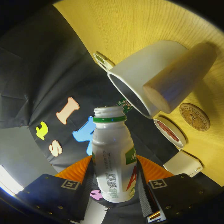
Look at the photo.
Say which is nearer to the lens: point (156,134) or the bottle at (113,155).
The bottle at (113,155)

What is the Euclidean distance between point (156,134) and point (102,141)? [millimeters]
About 700 mm

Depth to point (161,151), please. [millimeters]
About 671 mm

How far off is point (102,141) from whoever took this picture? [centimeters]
About 10.0 cm

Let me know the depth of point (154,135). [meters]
About 0.693 m

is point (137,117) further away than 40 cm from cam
Yes

